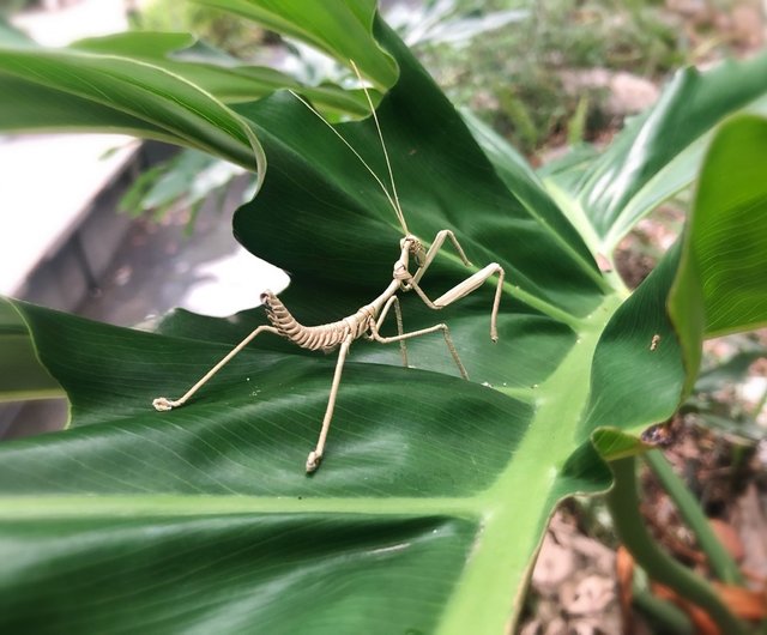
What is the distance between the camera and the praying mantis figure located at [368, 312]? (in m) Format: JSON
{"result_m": 0.338}

